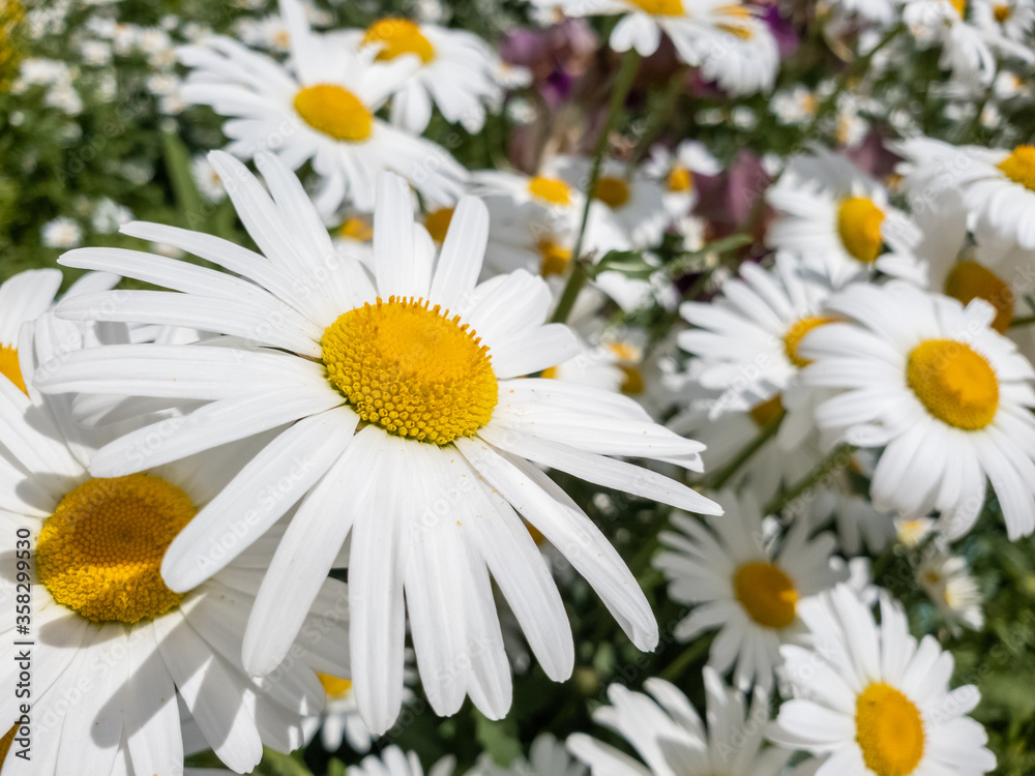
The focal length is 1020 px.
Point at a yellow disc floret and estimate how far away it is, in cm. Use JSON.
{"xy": [412, 370], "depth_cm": 10.9}
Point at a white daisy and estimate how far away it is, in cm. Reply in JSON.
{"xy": [380, 437], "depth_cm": 10.8}
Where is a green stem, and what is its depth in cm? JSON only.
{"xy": [594, 177], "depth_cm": 16.7}
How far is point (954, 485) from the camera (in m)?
0.144
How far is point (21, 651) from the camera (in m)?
0.102
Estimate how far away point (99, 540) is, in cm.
10.8
